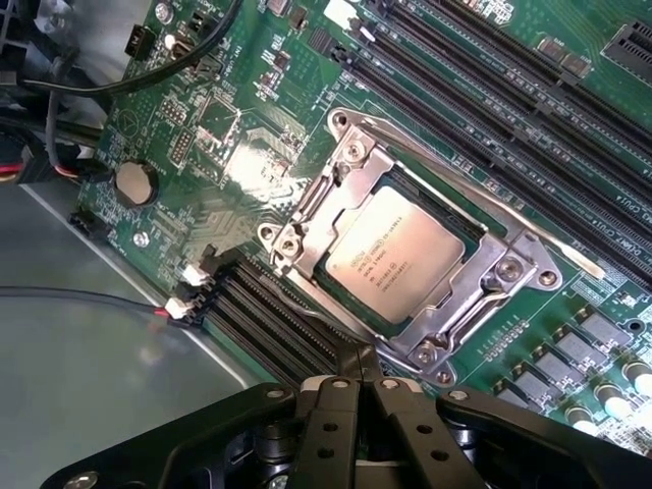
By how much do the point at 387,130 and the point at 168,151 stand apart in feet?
0.330

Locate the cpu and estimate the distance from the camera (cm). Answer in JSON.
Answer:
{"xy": [396, 258], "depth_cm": 15.0}

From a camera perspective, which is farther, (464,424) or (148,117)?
(148,117)

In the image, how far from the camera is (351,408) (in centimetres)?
9.7

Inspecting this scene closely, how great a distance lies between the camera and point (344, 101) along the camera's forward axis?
15.1 cm

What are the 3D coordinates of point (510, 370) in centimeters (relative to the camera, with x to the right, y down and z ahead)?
(7.1, 4.7, 15.3)

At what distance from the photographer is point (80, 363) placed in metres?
0.152

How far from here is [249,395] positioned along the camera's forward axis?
103 millimetres

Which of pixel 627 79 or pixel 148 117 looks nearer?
pixel 627 79

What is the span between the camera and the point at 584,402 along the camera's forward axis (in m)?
0.146

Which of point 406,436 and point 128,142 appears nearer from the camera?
point 406,436

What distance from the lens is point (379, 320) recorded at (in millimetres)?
163

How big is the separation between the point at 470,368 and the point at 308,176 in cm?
10.0

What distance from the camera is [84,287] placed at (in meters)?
0.180

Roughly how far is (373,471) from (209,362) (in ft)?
0.412

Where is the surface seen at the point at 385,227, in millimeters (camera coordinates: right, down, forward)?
(22, -8, 149)

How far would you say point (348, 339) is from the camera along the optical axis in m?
0.173

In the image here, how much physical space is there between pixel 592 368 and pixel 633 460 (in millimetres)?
77
